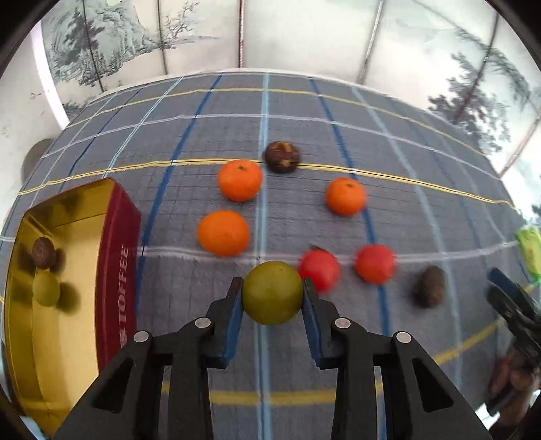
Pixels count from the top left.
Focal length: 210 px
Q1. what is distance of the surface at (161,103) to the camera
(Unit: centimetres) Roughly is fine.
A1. 30

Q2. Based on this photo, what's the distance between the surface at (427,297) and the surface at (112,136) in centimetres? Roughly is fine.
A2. 46

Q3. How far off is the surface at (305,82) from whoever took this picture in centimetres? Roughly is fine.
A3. 37

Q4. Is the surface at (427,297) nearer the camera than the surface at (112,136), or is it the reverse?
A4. surface at (427,297)

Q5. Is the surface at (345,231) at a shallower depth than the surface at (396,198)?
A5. yes

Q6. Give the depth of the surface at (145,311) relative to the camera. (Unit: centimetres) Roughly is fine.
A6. 13

